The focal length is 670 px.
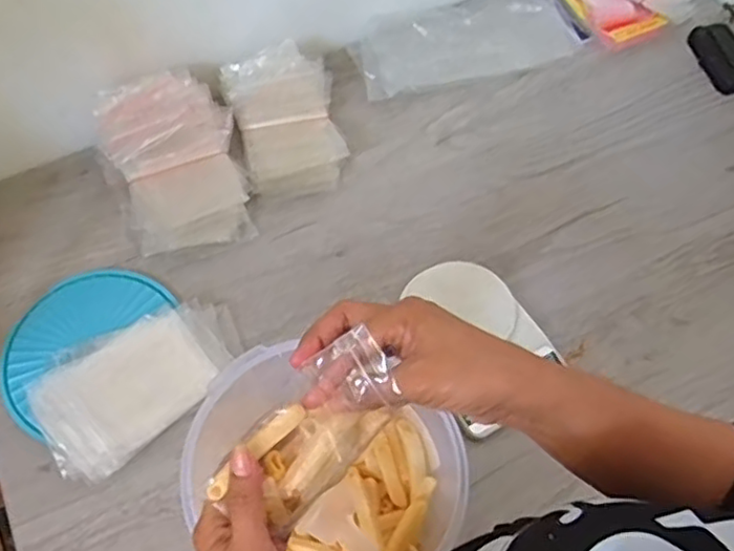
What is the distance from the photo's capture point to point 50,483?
25.80 inches

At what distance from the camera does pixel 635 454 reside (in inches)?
15.72

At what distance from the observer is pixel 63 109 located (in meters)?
0.79

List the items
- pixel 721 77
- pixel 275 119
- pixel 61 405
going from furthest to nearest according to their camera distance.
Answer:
pixel 721 77 → pixel 275 119 → pixel 61 405

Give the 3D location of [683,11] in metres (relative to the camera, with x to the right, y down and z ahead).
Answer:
(0.426, -0.358, 0.985)

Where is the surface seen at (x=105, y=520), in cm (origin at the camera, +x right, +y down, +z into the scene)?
(-26.6, 24.9, 64.3)

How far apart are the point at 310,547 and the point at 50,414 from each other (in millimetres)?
290

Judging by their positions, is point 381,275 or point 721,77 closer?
point 381,275

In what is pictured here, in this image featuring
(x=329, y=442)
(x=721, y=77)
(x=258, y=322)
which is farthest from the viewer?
(x=721, y=77)

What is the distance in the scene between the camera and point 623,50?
3.144 feet

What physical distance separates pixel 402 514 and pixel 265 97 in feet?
1.70

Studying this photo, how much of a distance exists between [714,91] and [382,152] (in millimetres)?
450

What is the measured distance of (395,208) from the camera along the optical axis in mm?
853

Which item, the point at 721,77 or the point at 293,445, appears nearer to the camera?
the point at 293,445

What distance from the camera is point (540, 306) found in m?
0.77

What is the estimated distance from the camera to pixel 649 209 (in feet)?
2.80

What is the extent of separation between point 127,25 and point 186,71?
8.6 cm

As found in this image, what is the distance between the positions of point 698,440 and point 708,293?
44.6 cm

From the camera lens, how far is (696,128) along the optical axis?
91.8cm

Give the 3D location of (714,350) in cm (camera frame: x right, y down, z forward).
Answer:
(37.7, 8.3, 76.9)

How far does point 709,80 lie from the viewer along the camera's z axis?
95.2 centimetres

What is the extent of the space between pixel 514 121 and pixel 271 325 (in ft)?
1.39

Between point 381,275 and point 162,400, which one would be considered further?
point 381,275
